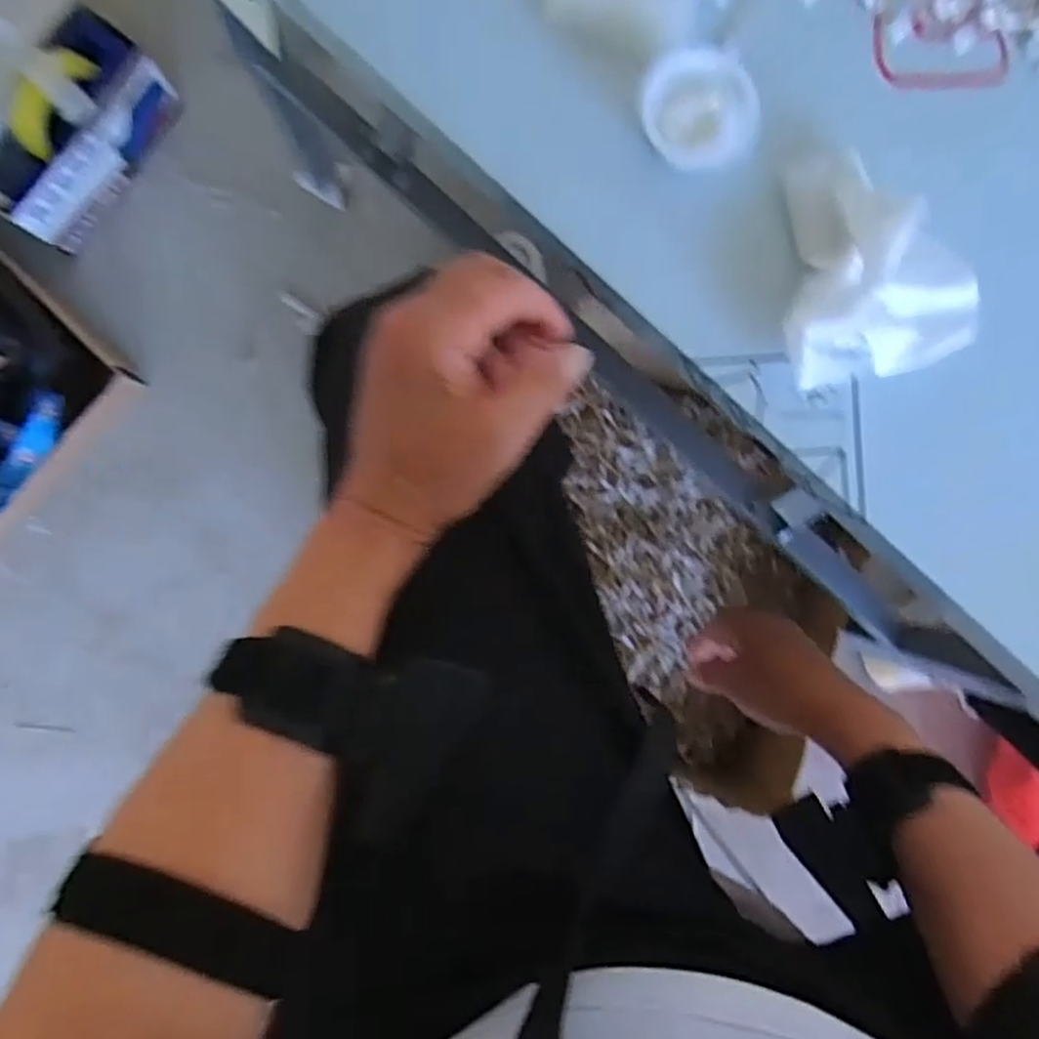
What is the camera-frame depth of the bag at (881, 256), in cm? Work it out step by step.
Opposite edges: (846, 150), (846, 383)
Actual span parallel to the image plane ≈ 11.4 cm
Span in the image = 383 - 150 = 233 px
Focal length ≈ 760 px
Distance = focal length · actual span / span in the image = 760 · 11.4 / 233 = 37.2 cm
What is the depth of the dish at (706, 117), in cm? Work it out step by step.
Opposite edges: (697, 46), (697, 172)
Actual span parallel to the image plane ≈ 6.1 cm
Span in the image = 172 - 46 = 126 px
Distance = focal length · actual span / span in the image = 760 · 6.1 / 126 = 36.8 cm
